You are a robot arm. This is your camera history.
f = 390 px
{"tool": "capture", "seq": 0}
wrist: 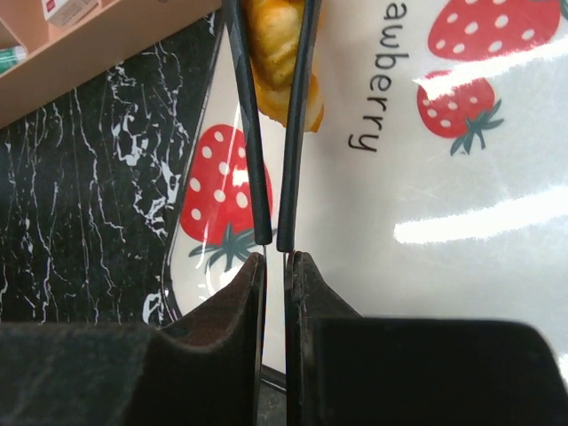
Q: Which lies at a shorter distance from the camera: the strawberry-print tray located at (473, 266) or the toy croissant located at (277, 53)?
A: toy croissant
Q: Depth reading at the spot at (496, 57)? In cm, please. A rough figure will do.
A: 17
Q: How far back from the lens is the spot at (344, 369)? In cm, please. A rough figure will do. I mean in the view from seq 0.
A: 3
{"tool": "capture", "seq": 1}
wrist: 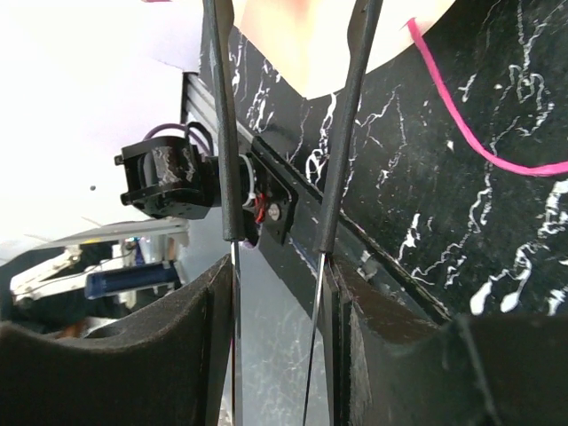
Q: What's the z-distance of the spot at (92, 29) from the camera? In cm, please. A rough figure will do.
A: 59
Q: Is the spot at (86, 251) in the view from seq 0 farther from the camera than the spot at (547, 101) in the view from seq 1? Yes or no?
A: Yes
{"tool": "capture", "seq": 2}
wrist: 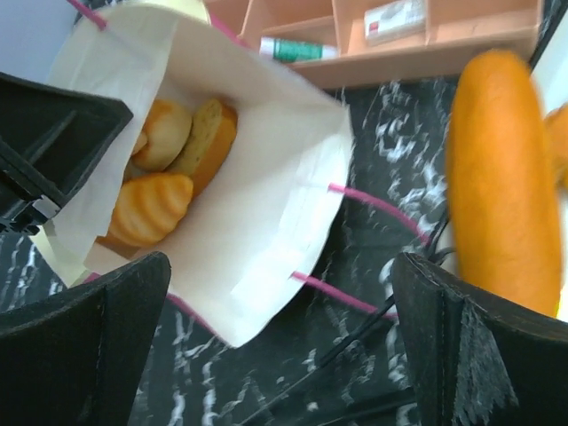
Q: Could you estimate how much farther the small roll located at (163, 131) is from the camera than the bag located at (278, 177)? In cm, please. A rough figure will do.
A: 6
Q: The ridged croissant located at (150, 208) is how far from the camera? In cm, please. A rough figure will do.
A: 38
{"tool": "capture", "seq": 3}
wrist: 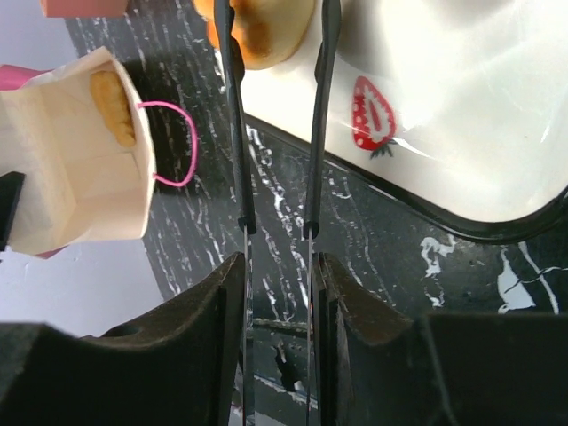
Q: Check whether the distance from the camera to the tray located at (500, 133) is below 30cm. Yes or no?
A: Yes
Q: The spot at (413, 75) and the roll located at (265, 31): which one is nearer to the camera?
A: spot at (413, 75)
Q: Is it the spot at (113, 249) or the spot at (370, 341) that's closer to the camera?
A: spot at (370, 341)
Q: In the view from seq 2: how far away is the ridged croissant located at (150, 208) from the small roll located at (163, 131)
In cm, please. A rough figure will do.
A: 8
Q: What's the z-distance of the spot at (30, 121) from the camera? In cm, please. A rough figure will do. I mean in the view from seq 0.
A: 35
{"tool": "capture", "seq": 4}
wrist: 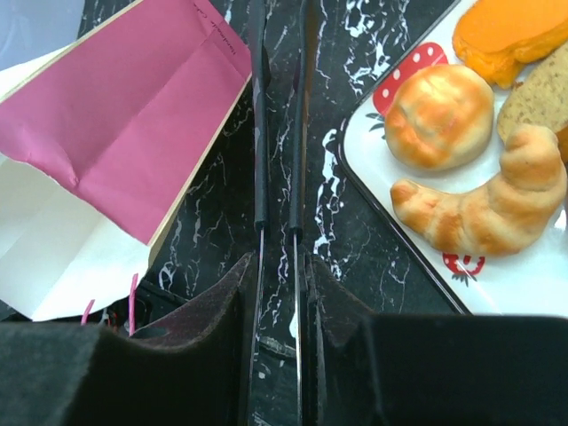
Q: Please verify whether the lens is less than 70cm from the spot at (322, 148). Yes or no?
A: Yes
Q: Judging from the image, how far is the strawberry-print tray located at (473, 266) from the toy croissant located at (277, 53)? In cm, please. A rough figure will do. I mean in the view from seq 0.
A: 12
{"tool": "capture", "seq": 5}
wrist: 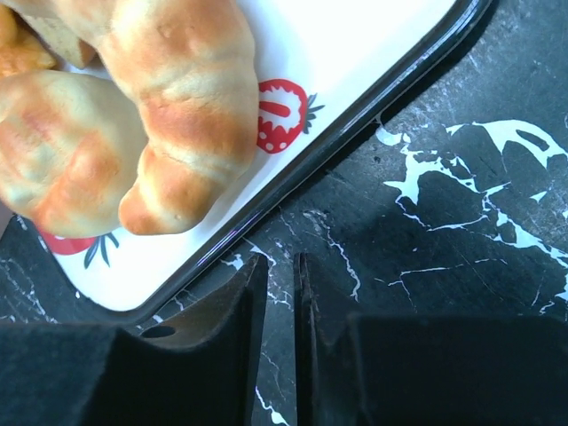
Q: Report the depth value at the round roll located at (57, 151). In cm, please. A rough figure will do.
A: 16
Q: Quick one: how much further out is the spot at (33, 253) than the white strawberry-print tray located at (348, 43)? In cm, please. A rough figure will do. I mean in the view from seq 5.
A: 12
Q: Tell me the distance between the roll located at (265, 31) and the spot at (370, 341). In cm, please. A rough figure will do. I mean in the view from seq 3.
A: 20
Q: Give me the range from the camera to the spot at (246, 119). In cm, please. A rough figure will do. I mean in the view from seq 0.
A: 12
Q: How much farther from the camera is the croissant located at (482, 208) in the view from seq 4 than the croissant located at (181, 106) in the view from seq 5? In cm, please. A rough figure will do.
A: 11
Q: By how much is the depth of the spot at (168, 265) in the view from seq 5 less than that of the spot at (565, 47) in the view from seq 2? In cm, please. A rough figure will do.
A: 10
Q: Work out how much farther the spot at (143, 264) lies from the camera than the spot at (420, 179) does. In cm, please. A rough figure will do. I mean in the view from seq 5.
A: 7
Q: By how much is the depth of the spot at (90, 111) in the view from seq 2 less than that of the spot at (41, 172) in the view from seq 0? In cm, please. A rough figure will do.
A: 12
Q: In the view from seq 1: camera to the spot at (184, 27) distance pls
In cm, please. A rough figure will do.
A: 65
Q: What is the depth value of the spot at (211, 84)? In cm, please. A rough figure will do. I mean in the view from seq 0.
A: 23
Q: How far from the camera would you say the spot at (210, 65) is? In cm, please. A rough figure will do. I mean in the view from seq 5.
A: 12
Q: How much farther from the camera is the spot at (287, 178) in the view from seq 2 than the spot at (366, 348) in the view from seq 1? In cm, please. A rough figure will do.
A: 26
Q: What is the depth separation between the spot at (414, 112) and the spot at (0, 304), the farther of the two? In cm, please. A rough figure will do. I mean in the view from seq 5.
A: 15
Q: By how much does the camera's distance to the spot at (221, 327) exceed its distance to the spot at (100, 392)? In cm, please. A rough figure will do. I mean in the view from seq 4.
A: 4
